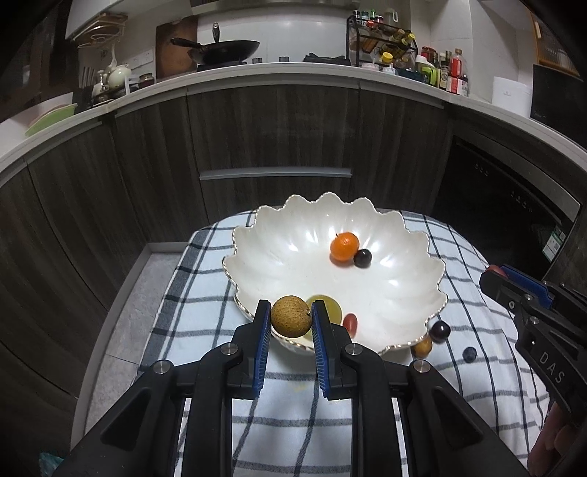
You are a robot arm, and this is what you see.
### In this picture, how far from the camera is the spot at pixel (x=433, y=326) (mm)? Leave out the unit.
240

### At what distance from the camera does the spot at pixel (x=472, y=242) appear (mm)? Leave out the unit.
608

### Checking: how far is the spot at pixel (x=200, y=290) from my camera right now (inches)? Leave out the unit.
11.7

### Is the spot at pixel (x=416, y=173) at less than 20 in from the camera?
No

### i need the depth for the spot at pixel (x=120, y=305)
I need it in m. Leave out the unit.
0.771

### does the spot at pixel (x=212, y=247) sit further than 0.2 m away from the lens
Yes

